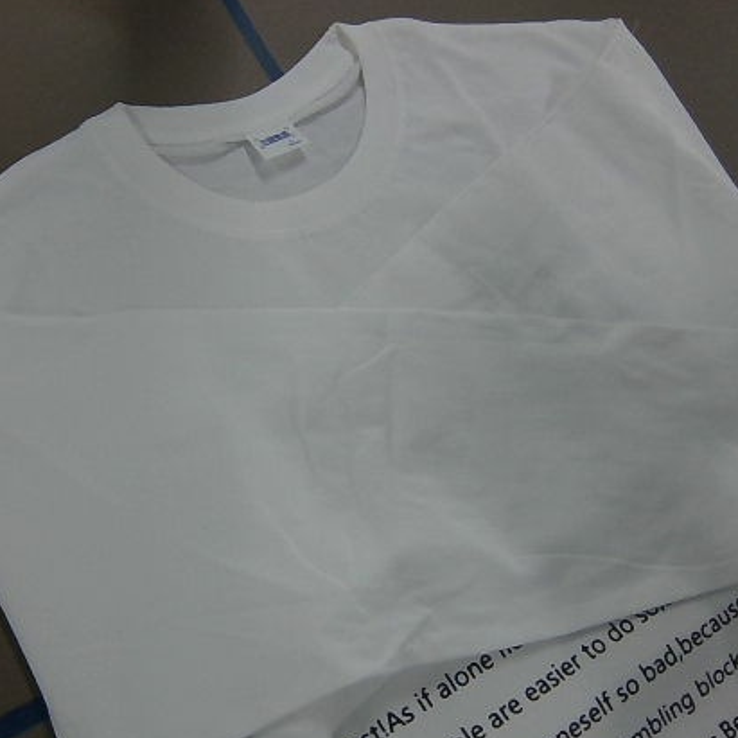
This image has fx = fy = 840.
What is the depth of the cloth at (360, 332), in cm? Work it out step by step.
True size ≈ 33.6 cm
Edges: (267, 89), (482, 647)
Size in the image = sqrt((482 - 267)^2 + (647 - 89)^2) = 598 px
Distance = focal length * true size / size in the image = 840 * 33.6 / 598 = 47.2 cm
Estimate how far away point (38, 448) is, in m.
0.392
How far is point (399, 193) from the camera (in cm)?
48.8
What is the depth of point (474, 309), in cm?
46.4
